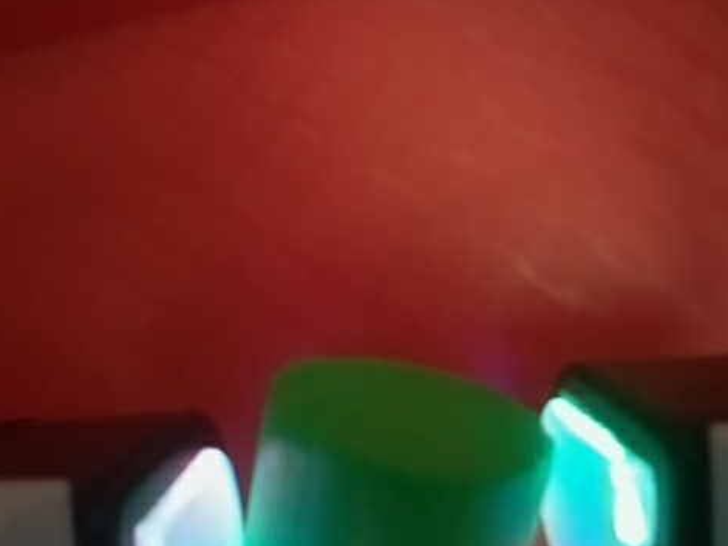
Checking: how far is the point at (50,296) from my camera right now (metres)? Answer in JSON. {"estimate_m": 0.07}
What's the distance to the point at (79,231) from the camera position (metres)? Answer in JSON. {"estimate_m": 0.07}
what's the real distance the point at (500,82) to the point at (79,231)
(Unit: metres) Answer in JSON. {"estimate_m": 0.06}
From this vantage point, how far off is the point at (500,82) (metres)? Answer in JSON. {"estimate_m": 0.07}
So how far is the point at (486,17) from the point at (50,296) (metres)? Answer in JSON. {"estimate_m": 0.08}
please estimate depth for the point at (88,23)
(Unit: metres) Answer in JSON. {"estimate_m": 0.07}
